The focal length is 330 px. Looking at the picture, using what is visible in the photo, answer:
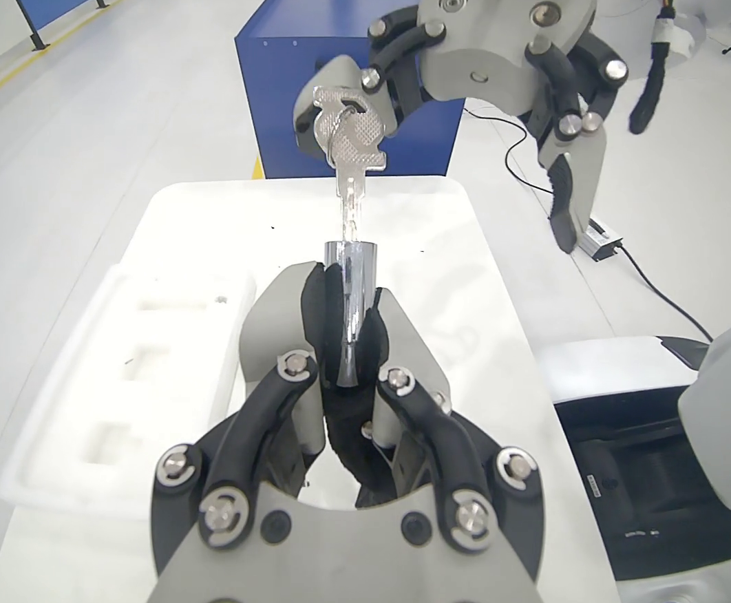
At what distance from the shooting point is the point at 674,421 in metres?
0.646

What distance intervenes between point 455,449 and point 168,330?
16.61 inches

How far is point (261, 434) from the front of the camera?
0.245 feet

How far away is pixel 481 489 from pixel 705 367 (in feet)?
1.766

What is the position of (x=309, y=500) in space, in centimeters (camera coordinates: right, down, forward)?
(-5.6, 20.0, 32.9)

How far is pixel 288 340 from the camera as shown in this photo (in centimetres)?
9.4

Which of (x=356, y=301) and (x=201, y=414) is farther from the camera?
(x=201, y=414)

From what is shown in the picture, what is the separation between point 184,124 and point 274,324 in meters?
2.352

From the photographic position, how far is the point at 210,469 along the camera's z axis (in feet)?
0.221

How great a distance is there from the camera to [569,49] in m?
0.131

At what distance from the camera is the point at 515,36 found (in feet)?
0.419

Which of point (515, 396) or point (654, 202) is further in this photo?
point (654, 202)

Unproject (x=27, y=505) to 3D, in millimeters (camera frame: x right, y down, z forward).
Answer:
(-319, 194, 271)

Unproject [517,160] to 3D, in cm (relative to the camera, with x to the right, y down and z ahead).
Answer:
(83.5, -77.8, 180.9)

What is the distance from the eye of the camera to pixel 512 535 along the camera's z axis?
62 mm

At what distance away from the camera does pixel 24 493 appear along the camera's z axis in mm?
276

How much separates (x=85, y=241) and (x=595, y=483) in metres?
1.895

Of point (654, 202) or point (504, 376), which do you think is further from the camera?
point (654, 202)

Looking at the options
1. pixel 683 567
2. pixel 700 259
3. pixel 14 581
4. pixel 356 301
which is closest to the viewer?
pixel 356 301

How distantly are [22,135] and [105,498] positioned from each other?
9.087ft

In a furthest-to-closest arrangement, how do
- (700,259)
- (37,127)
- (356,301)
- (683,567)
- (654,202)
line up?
(37,127) → (654,202) → (700,259) → (683,567) → (356,301)

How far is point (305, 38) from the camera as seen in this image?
0.516m

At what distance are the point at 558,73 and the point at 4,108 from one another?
11.882 feet
